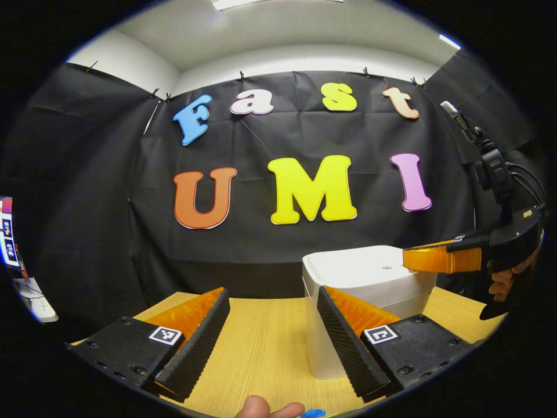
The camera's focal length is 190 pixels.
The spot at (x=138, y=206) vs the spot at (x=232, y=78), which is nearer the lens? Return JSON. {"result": "spot at (x=138, y=206)"}
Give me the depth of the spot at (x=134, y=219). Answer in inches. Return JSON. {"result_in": 25.3}
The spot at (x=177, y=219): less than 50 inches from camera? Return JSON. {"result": true}
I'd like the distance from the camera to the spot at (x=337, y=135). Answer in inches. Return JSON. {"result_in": 28.1}
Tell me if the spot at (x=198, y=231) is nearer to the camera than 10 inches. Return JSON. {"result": false}
